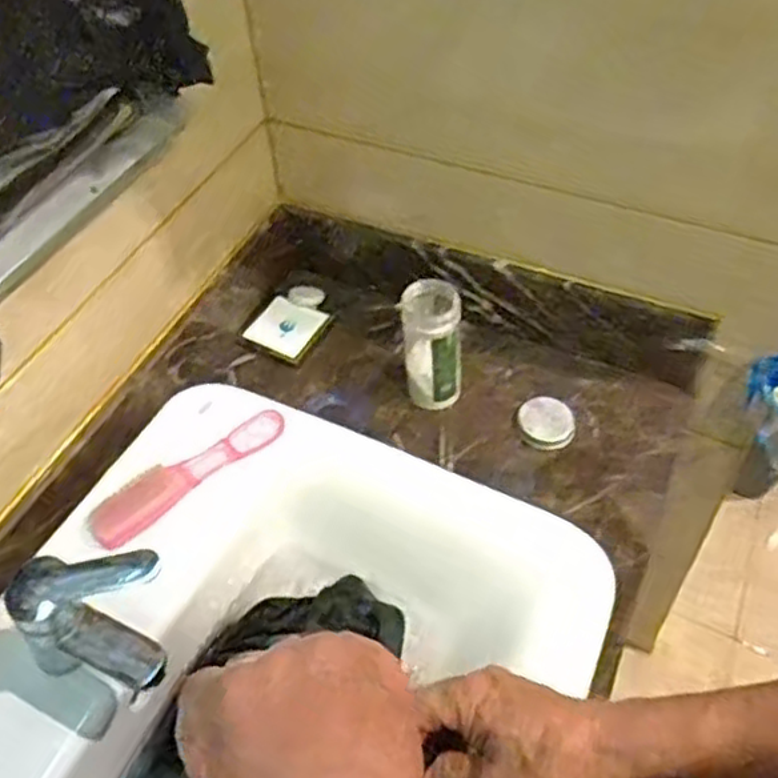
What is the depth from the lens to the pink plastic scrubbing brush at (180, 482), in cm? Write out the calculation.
Edges: (92, 537), (276, 410)
Actual size across the line of sight ≈ 20.7 cm
Size in pixels = √((276 - 92)² + (537 - 410)²) = 224 px
Focal length ≈ 820 px
Distance = focal length × actual size / size in pixels = 820 × 20.7 / 224 = 75.8 cm
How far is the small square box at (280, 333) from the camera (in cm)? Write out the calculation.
Edges: (258, 314), (315, 342)
Actual size across the line of sight ≈ 7.9 cm
Size in pixels = √((315 - 258)² + (342 - 314)²) = 64 px
Distance = focal length × actual size / size in pixels = 820 × 7.9 / 64 = 101.2 cm
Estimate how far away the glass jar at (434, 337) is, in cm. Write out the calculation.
Edges: (430, 278), (430, 410)
Actual size across the line of sight ≈ 14.2 cm
Size in pixels = 410 - 278 = 132 px
Distance = focal length × actual size / size in pixels = 820 × 14.2 / 132 = 88.2 cm
